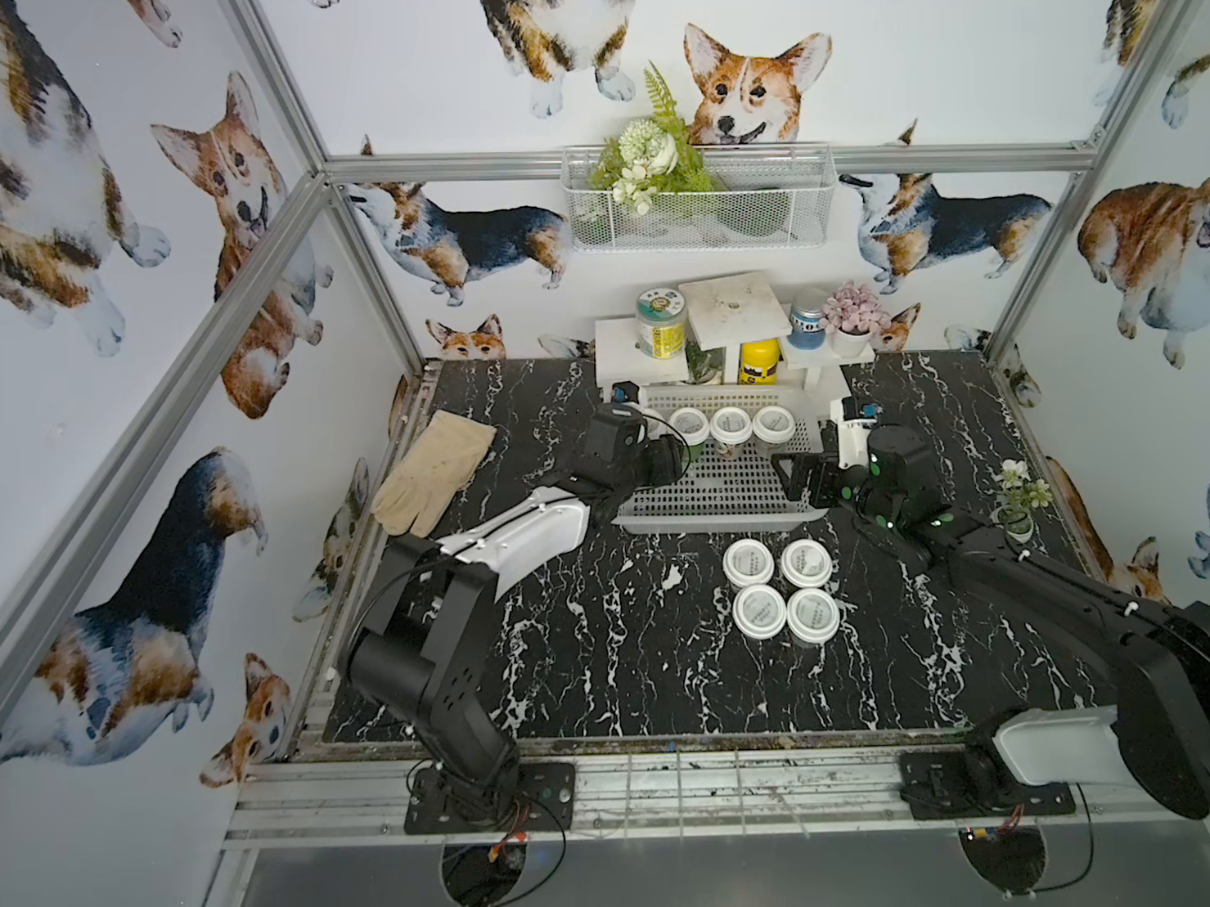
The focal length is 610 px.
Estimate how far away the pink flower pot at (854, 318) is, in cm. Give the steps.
Real size ≈ 9.6 cm
Endpoints: (832, 340), (877, 295)
Size in the image = sqrt((877 - 832)^2 + (340 - 295)^2) = 64 px
Distance = focal length * real size / size in the image = 610 * 9.6 / 64 = 91.5 cm
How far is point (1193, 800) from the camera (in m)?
0.428
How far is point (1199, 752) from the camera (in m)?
0.423
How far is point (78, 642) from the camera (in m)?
0.556
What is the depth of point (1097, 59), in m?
0.868
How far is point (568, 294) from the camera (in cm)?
113.9
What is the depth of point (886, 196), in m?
1.017
